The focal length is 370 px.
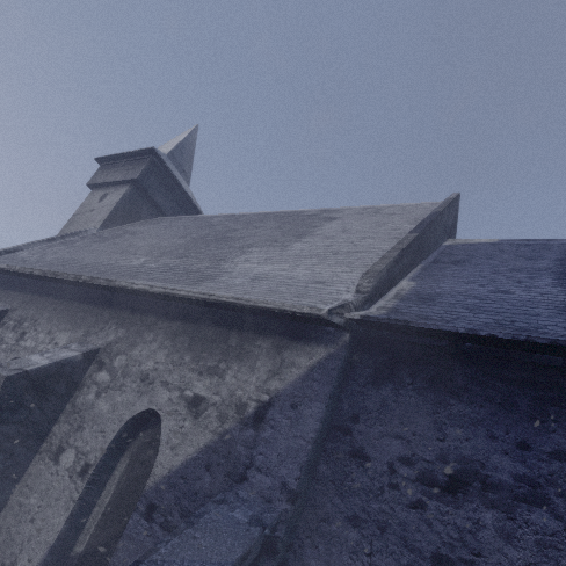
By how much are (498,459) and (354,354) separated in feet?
5.94

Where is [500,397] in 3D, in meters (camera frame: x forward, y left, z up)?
(3.89, -2.19, -1.17)

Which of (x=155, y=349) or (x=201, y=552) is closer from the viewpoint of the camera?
(x=201, y=552)

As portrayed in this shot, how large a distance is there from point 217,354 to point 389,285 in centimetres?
280

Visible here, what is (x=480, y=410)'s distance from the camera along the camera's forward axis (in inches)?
153

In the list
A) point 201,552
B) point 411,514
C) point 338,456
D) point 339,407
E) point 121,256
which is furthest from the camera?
point 121,256

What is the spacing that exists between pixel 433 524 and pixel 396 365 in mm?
1641

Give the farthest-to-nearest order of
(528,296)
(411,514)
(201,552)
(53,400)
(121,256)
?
(121,256) > (53,400) > (528,296) > (411,514) > (201,552)

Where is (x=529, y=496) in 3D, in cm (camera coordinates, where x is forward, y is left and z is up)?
(333, -215, -189)

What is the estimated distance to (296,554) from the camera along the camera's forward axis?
3690 millimetres

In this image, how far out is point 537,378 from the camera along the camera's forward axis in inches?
152

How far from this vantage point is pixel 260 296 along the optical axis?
5162 millimetres

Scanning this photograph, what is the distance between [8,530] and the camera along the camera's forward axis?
15.8 feet

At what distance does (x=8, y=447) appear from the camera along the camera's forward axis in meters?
5.14

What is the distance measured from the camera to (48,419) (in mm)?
5627

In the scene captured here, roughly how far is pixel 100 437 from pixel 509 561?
16.5 feet

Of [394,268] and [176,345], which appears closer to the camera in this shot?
[176,345]

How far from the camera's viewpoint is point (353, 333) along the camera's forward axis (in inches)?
185

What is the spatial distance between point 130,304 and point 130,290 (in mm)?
467

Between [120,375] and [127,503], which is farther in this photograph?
[120,375]

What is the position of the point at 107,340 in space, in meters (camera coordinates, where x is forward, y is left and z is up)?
(6.42, 3.20, -1.04)

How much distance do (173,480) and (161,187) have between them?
49.7 ft

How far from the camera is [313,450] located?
158 inches
